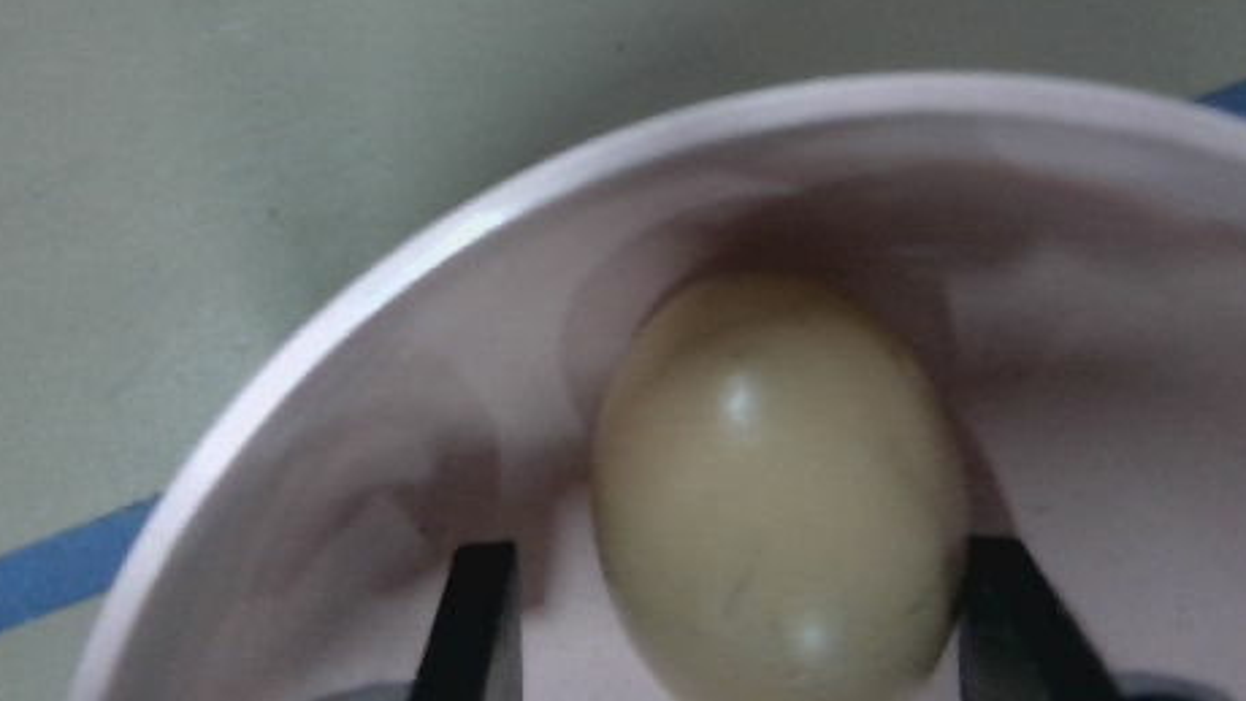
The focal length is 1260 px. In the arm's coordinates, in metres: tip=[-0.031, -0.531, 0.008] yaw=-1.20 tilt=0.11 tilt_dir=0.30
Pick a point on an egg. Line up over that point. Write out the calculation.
Egg: pixel (781, 510)
Spot straight below the gripper: (736, 614)
Gap right in the image ~ 0.004 m
Gap up in the image ~ 0.019 m
Image right, in the arm's axes = (cos(yaw), sin(yaw)) = (cos(-1.20), sin(-1.20)) = (0.362, -0.932)
Image up, in the arm's axes = (-sin(yaw), cos(yaw)) = (0.932, 0.362)
Move = gap right * image right + gap up * image up = 0.004 * (0.362, -0.932) + 0.019 * (0.932, 0.362) = (0.019, 0.003) m
Target = tip + move = (-0.031, -0.531) + (0.019, 0.003) = (-0.012, -0.528) m
Distance to move = sqrt(0.019**2 + 0.003**2) = 0.019 m
Lined up before the move (within 0.02 m)? 0.019 < 0.02, so yes
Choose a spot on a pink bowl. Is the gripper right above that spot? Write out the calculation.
Pink bowl: pixel (1228, 326)
Spot straight below the gripper: (736, 614)
Gap right in the image ~ 0.064 m
Gap up in the image ~ 0.036 m
Image right, in the arm's axes = (cos(yaw), sin(yaw)) = (cos(-1.20), sin(-1.20)) = (0.362, -0.932)
Image up, in the arm's axes = (-sin(yaw), cos(yaw)) = (0.932, 0.362)
Move = gap right * image right + gap up * image up = 0.064 * (0.362, -0.932) + 0.036 * (0.932, 0.362) = (0.057, -0.047) m
Target = tip + move = (-0.031, -0.531) + (0.057, -0.047) = (0.026, -0.578) m
Distance to move = sqrt(0.057**2 + (-0.047)**2) = 0.074 m
Lined up (within 0.02 m)? 0.074 >= 0.02, so no
